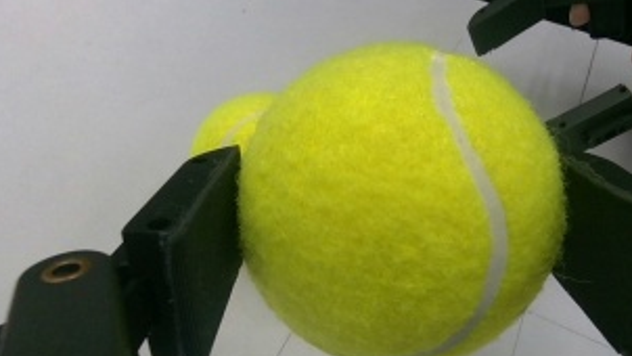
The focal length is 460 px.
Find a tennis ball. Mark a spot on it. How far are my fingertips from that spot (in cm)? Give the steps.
Where the fingertips would meet: pixel (383, 198), depth: about 10.8 cm
Tennis ball: pixel (402, 191), depth: about 7.8 cm
Forward = object depth - fingertip depth = 7.8 - 10.8 = -3.0 cm
Right of the fingertips: about 0.2 cm
Down from the fingertips: about 0.0 cm
Distance = sqrt(forward^2 + right^2 + down^2) = sqrt((-3.0)^2 + 0.2^2 + 0.0^2) = 3.0 cm
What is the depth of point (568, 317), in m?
0.215
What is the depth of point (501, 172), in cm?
8.0
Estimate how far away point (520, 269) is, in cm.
8.5
